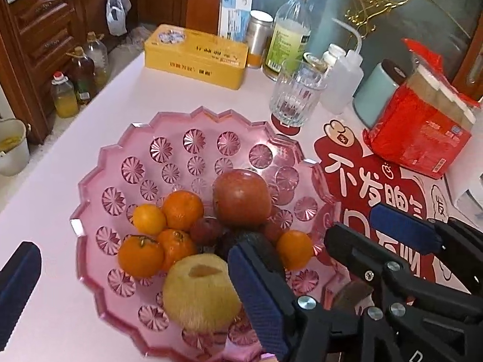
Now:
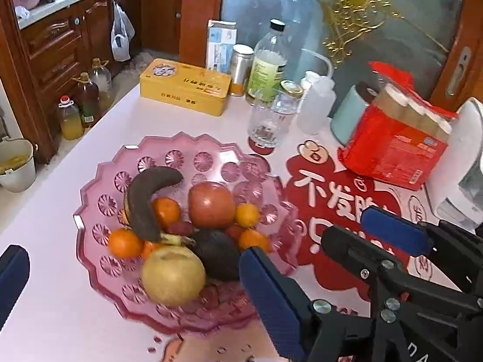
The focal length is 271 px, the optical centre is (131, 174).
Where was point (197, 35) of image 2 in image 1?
[207, 1]
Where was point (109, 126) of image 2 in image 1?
[110, 101]
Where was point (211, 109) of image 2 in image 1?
[228, 81]
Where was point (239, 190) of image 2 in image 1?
[270, 178]
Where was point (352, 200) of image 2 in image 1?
[382, 188]
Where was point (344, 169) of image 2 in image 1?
[371, 153]
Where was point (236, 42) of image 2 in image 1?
[252, 8]
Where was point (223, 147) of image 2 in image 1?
[252, 126]
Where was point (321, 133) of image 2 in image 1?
[345, 112]
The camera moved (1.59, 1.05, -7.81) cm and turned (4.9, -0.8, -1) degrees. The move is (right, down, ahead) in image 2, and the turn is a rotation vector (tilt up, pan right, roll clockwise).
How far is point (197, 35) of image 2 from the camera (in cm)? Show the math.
In image 1: (207, 1)
Lens distortion: too large to triangulate
Depth ~ 57.4 cm
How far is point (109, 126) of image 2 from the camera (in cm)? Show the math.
In image 1: (110, 101)
Lens distortion: small
Without the rotation = (110, 101) rotated by (-4.9, 0.8, 1) degrees = (115, 125)
Shift in x = 115 - 109 = 6 px, too small to triangulate
Depth ~ 50.9 cm
